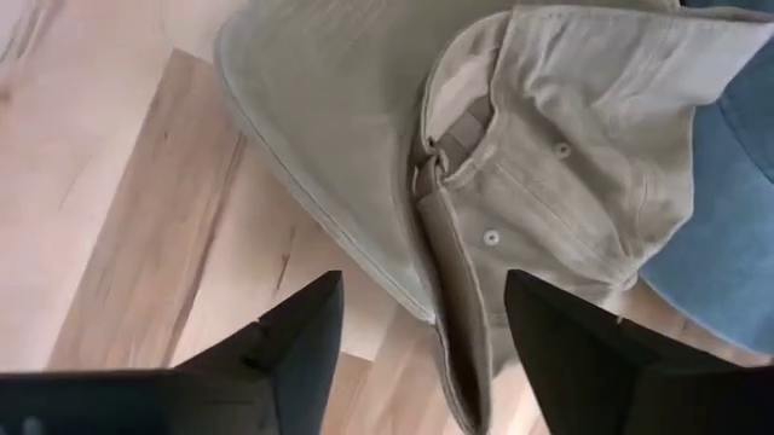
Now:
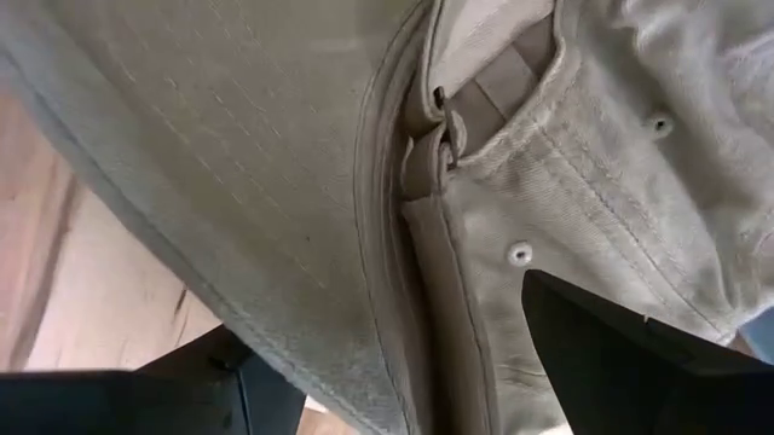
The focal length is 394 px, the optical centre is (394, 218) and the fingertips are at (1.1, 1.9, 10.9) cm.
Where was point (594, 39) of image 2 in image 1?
[514, 104]
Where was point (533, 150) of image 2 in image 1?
[488, 169]
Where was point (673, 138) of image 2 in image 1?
[571, 156]
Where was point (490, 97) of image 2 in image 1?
[458, 141]
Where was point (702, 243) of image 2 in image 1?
[601, 218]
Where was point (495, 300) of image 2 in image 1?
[480, 265]
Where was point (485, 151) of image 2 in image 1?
[460, 171]
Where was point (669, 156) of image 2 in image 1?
[570, 166]
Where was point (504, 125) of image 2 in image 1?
[469, 156]
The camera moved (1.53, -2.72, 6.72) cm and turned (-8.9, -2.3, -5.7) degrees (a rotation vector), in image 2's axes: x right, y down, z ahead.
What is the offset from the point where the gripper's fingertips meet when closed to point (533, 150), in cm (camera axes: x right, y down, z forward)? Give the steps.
Match in image 1: (488, 169)
Lens distortion: small
Corrected for the turn = (488, 169) rotated by (8.9, 2.3, 5.7) degrees = (516, 115)
Disparity in y = 115 − 150 = -35 px
Pixels from centre = 115 − 218 = -103 px
Depth = (focal length × move down − pixels from centre × move ahead) ÷ disparity = (394 × (-2.72) − (-103) × 6.72) ÷ (-35) = (-1071.68 − (-692.16)) ÷ (-35) = -379.52 ÷ (-35) = 10.8 cm
Right of the camera = (x − centre x) × depth ÷ focal length = (533 − 394) × 10.8 ÷ 394 = 3.8 cm
Down from the camera = (y − centre y) × depth ÷ focal length = (150 − 218) × 10.8 ÷ 394 = -1.9 cm
From the fingertips = (right, down, depth) − fingertips = (3.8, -1.9, 10.8) − (1.1, 1.9, 10.9) = (2.7, -3.8, -0.1) cm
Between the fingers? no
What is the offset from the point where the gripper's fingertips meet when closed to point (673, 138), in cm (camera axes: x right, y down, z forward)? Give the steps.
Match in image 1: (571, 156)
Lens distortion: small
Corrected for the turn = (571, 156) rotated by (8.9, 2.3, 5.7) degrees = (606, 109)
Disparity in x = 606 − 673 = -67 px
Pixels from centre = 606 − 394 = 212 px
Depth = (focal length × move right − pixels from centre × move ahead) ÷ disparity = (394 × 1.53 − 212 × 6.72) ÷ (-67) = (602.82 − 1424.64) ÷ (-67) = -821.82 ÷ (-67) = 12.3 cm
Right of the camera = (x − centre x) × depth ÷ focal length = (673 − 394) × 12.3 ÷ 394 = 8.7 cm
Down from the camera = (y − centre y) × depth ÷ focal length = (138 − 218) × 12.3 ÷ 394 = -2.5 cm
From the fingertips = (right, down, depth) − fingertips = (8.7, -2.5, 12.3) − (1.1, 1.9, 10.9) = (7.6, -4.4, 1.4) cm
Between the fingers? no
